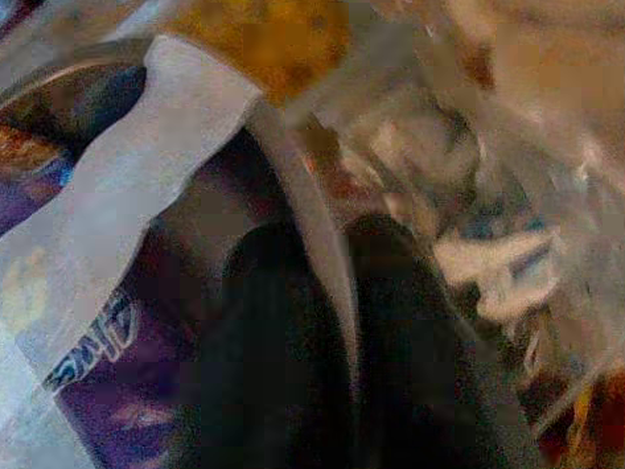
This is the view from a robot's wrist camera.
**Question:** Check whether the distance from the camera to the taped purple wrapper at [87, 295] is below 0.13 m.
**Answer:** Yes.

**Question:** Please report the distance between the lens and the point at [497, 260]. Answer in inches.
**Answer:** Depth: 7.5 in.

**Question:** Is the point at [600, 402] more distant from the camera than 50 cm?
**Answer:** No.

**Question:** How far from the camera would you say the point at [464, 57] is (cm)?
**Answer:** It's 11.8 cm away.

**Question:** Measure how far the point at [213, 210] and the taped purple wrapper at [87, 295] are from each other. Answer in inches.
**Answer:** Best guess: 1.1 in.

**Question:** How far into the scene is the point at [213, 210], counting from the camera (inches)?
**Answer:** It's about 4.2 in away.

